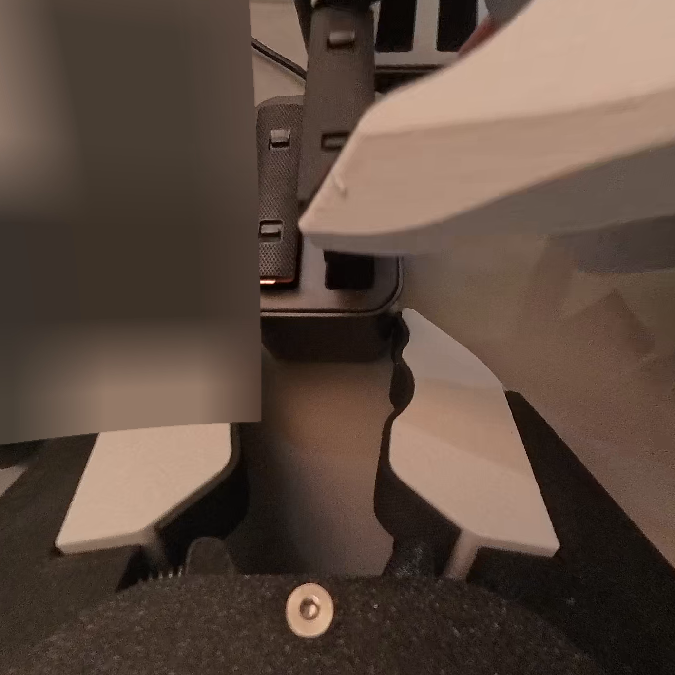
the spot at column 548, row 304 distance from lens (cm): 15
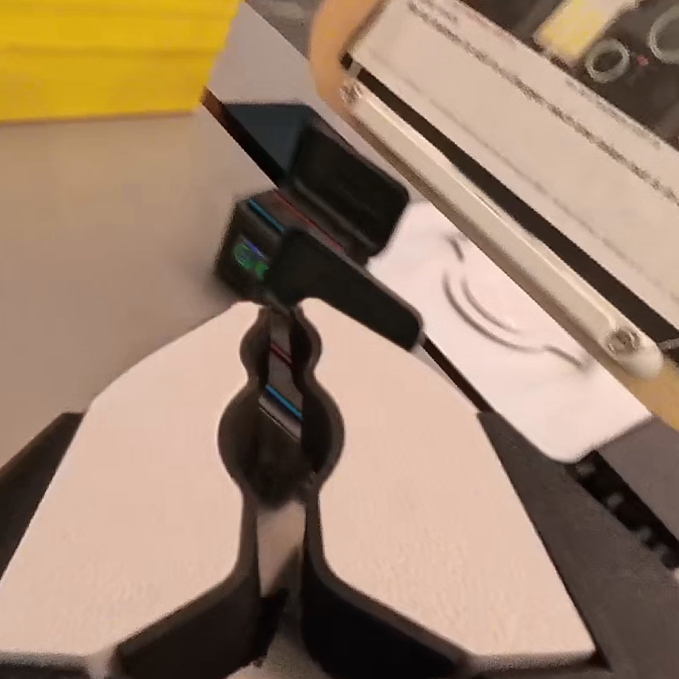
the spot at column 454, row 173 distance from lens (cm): 34
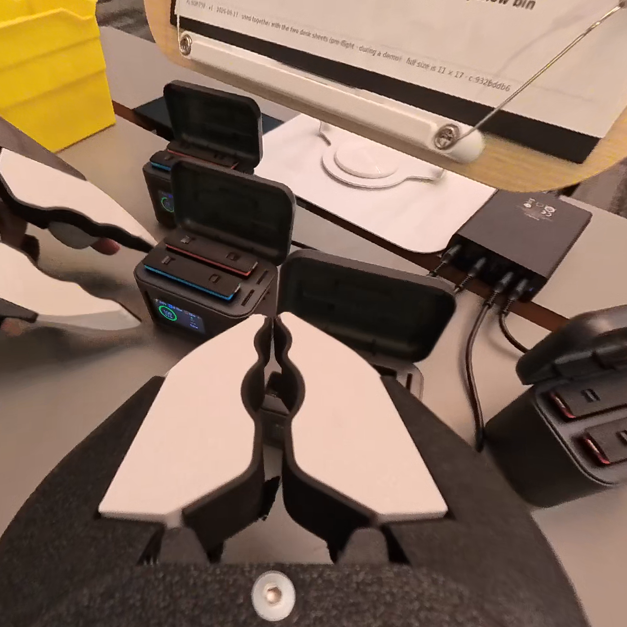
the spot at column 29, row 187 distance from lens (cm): 18
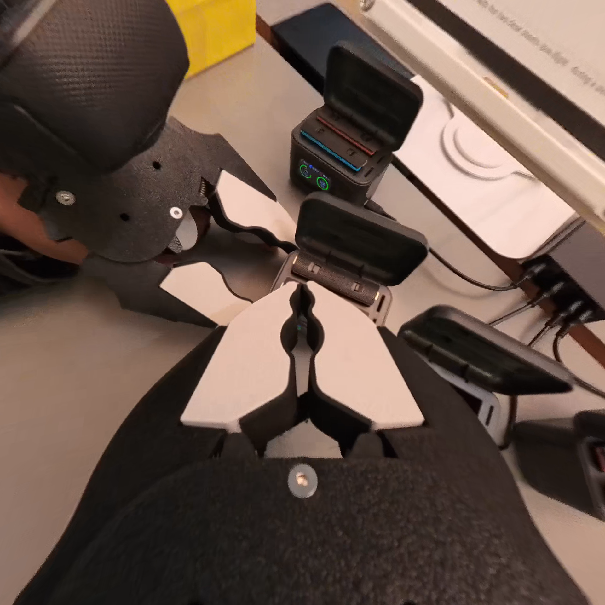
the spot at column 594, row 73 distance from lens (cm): 12
